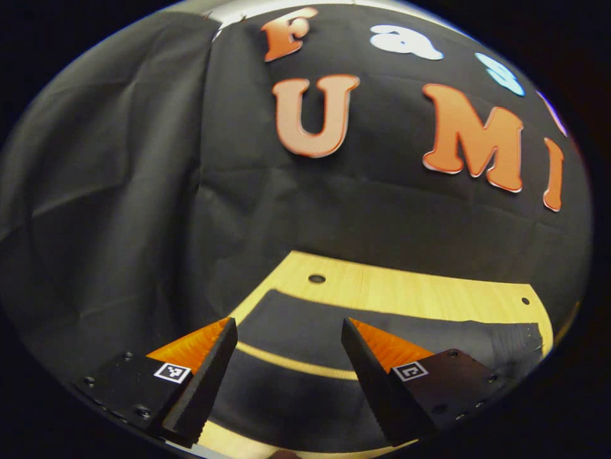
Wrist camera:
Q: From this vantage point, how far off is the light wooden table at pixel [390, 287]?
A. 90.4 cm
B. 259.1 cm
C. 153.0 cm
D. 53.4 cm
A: D. 53.4 cm
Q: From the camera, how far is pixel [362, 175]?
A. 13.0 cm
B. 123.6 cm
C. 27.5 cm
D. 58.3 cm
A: D. 58.3 cm
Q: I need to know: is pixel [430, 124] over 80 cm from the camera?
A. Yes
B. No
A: B. No
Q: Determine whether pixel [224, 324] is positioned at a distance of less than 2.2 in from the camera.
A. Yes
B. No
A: B. No
